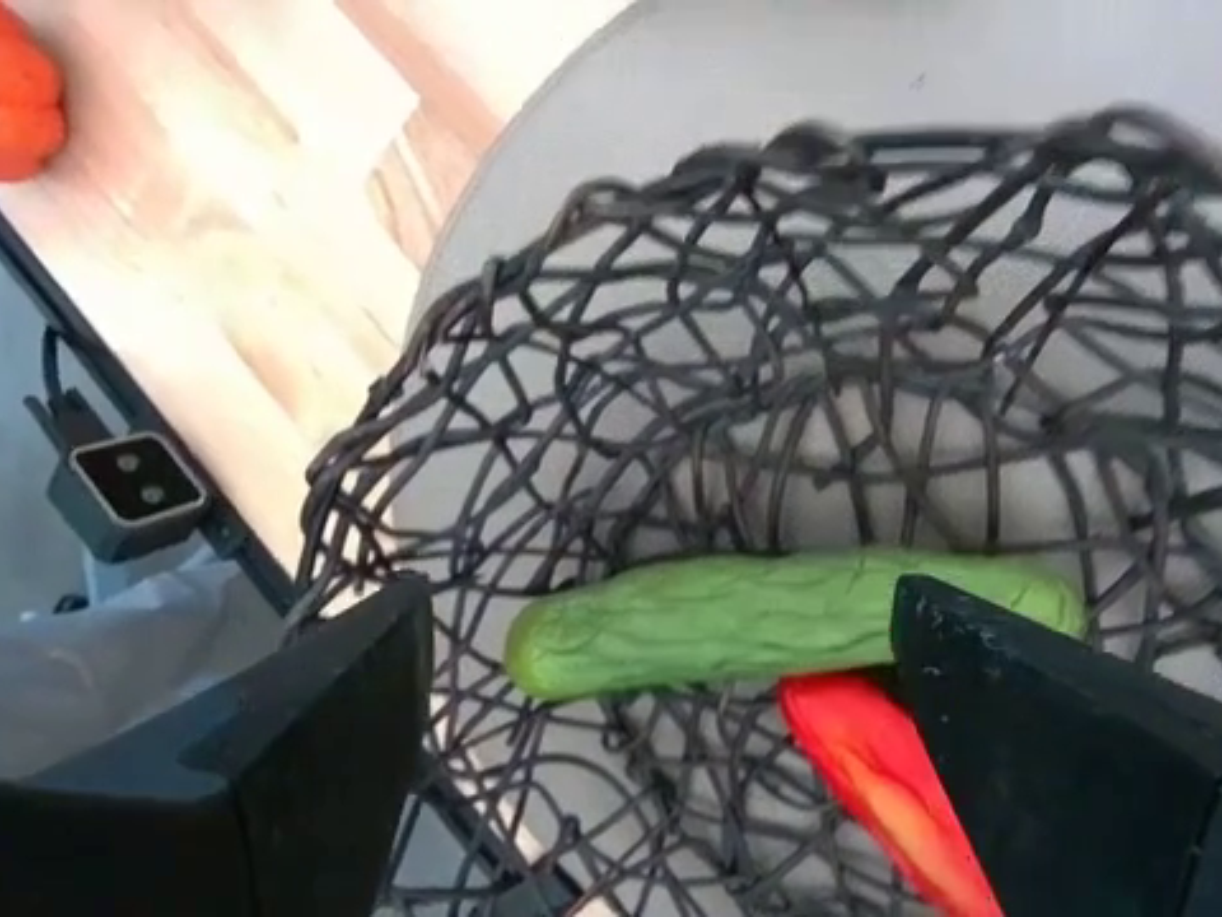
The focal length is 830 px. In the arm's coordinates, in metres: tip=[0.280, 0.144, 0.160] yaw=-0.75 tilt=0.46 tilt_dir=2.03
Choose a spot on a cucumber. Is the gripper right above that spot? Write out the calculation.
Cucumber: at (780, 620)
Going straight down, the gripper lands at: (855, 428)
Gap right in the picture ≈ -0.011 m
Gap up in the picture ≈ -0.048 m
Picture right, in the arm's axes = (cos(yaw), sin(yaw)) = (cos(-0.75), sin(-0.75)) = (0.732, -0.682)
Picture up, in the arm's axes = (-sin(yaw), cos(yaw)) = (0.682, 0.732)
Move = gap right × picture right + gap up × picture up = -0.011 × (0.732, -0.682) + (-0.048) × (0.682, 0.732) = (-0.041, -0.028) m
Goal = tip + move = (0.280, 0.144) + (-0.041, -0.028) = (0.239, 0.116) m
Distance to move = √((-0.041)² + (-0.028)²) = 0.050 m
Lined up (within 0.02 m)? 0.050 ≥ 0.02, so no
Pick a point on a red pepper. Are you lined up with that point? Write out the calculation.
Red pepper: at (887, 780)
Going straight down, the gripper lands at: (855, 428)
Gap right in the picture ≈ 0.020 m
Gap up in the picture ≈ -0.099 m
Picture right, in the arm's axes = (cos(yaw), sin(yaw)) = (cos(-0.75), sin(-0.75)) = (0.732, -0.682)
Picture up, in the arm's axes = (-sin(yaw), cos(yaw)) = (0.682, 0.732)
Move = gap right × picture right + gap up × picture up = 0.020 × (0.732, -0.682) + (-0.099) × (0.682, 0.732) = (-0.053, -0.086) m
Goal = tip + move = (0.280, 0.144) + (-0.053, -0.086) = (0.227, 0.058) m
Distance to move = √((-0.053)² + (-0.086)²) = 0.101 m
Lined up (within 0.02 m)? 0.101 ≥ 0.02, so no
